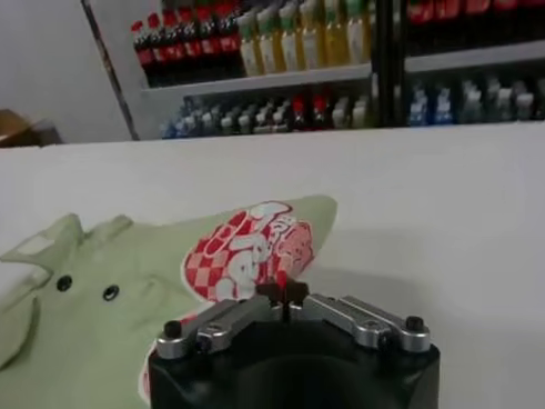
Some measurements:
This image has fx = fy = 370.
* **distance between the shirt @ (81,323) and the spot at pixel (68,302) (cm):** 4.0
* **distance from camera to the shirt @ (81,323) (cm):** 31.1
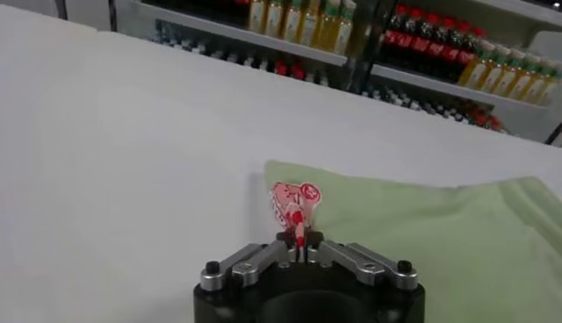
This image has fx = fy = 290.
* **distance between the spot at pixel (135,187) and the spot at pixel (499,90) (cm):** 158.1
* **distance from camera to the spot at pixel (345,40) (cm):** 120.0
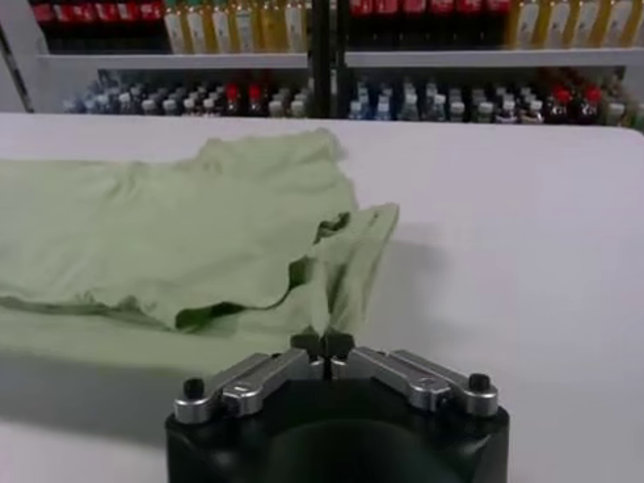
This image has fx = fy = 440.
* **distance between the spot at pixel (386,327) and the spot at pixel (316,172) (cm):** 22.6
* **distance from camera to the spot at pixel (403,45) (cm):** 123.1
